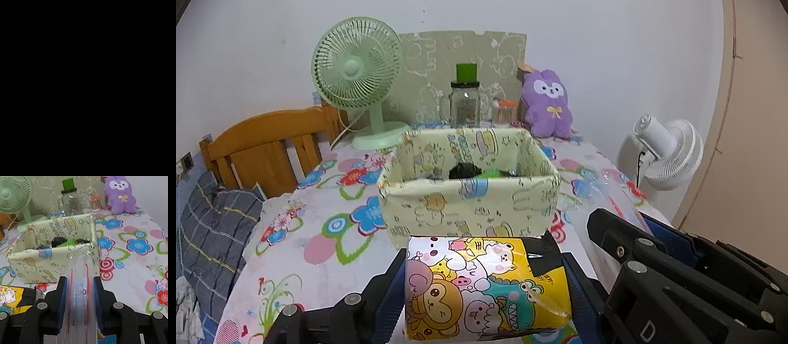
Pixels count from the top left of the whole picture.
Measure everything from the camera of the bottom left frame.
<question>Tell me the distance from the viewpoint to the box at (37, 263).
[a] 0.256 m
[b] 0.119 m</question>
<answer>a</answer>
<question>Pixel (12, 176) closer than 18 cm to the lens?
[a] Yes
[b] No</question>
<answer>b</answer>
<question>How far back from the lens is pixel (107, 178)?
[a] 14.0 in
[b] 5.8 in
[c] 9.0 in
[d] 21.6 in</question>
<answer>d</answer>
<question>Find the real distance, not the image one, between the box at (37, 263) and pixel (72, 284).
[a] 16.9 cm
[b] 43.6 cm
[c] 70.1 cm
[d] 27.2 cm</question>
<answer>a</answer>
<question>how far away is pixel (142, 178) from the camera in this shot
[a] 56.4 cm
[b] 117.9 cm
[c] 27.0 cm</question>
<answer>a</answer>
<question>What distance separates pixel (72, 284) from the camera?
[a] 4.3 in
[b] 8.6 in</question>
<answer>a</answer>
